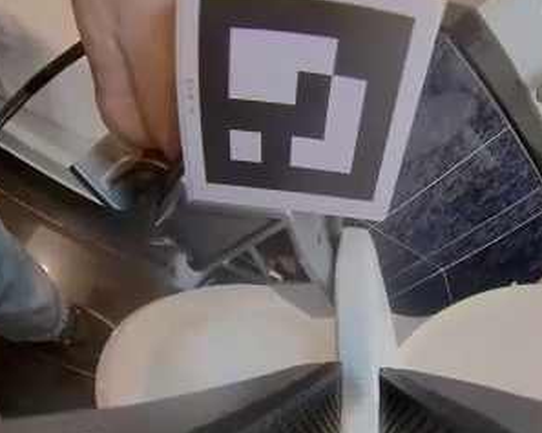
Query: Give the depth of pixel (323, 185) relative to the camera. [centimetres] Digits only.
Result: 10
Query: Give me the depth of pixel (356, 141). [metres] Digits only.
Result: 0.08
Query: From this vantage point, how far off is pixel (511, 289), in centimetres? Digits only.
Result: 36
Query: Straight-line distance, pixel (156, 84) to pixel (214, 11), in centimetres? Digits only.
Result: 6
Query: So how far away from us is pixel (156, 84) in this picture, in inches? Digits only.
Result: 5
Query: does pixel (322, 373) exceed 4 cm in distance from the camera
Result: Yes.
